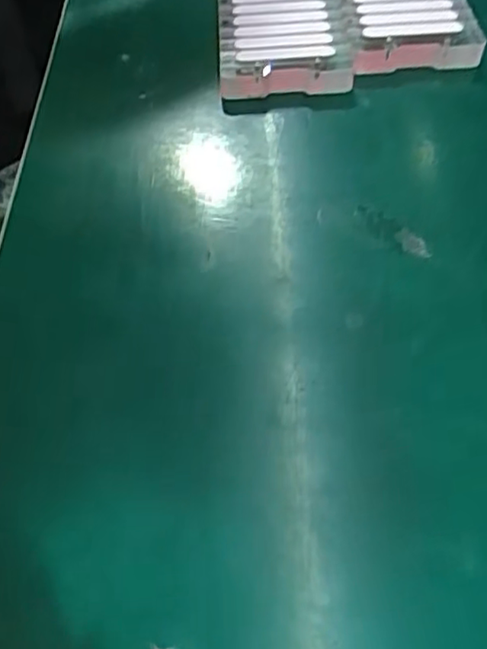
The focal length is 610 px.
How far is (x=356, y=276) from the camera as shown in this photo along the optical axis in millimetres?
249

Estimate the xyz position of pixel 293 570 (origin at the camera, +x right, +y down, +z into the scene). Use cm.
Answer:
(1.5, 7.3, 17.5)

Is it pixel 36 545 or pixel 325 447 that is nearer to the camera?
pixel 36 545

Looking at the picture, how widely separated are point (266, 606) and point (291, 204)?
17.2 centimetres

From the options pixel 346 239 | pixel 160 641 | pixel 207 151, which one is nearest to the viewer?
pixel 160 641

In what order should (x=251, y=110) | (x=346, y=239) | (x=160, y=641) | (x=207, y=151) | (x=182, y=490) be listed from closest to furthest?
(x=160, y=641) < (x=182, y=490) < (x=346, y=239) < (x=207, y=151) < (x=251, y=110)

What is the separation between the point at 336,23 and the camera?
1.147ft

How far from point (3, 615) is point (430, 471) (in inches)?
5.42

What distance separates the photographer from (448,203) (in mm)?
270

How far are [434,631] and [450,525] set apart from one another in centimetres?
3.2

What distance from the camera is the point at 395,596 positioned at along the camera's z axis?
16.9 cm

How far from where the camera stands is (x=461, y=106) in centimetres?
32.3

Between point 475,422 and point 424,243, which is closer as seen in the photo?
point 475,422

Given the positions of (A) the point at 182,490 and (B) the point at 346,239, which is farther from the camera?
(B) the point at 346,239

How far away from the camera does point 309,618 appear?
6.54 inches

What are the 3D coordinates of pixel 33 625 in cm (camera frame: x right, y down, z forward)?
(-6.0, 8.6, 16.4)

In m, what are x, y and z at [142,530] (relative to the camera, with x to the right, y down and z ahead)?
(-0.031, 0.064, 0.183)

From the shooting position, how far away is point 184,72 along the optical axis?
13.73 inches

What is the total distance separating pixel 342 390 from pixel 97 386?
89 mm

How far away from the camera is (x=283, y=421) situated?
0.208 meters

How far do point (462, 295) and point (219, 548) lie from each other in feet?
0.442

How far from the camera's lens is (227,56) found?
336mm

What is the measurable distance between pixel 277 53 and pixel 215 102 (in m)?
0.040
